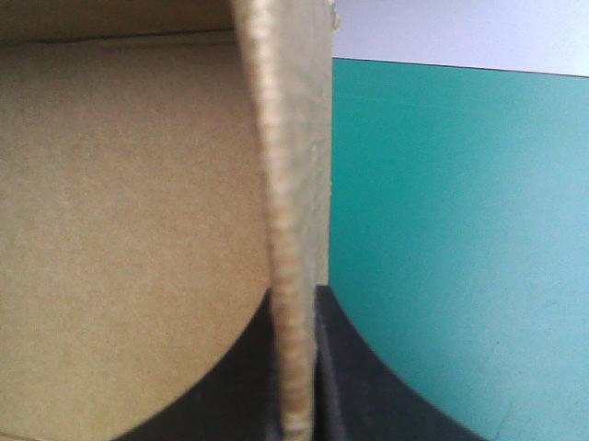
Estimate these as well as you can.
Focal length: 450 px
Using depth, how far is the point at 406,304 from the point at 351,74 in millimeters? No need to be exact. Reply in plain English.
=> About 278mm, straight-line.
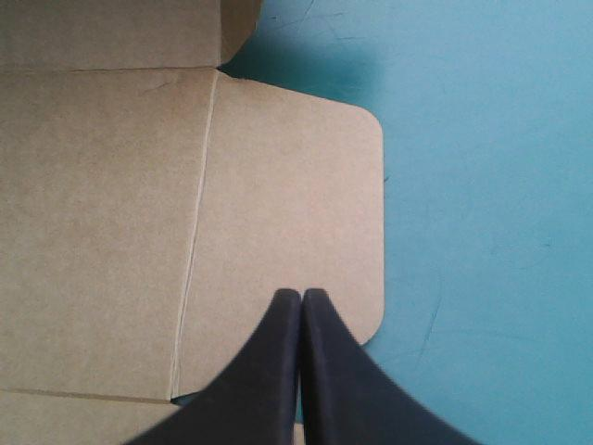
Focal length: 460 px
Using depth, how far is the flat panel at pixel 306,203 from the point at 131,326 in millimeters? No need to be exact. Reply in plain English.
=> About 110mm, straight-line.
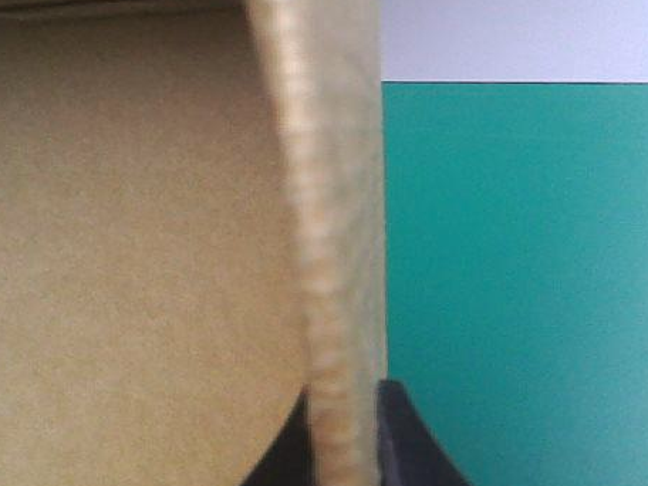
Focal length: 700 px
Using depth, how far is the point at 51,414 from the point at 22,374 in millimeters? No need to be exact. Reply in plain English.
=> About 14mm, straight-line.
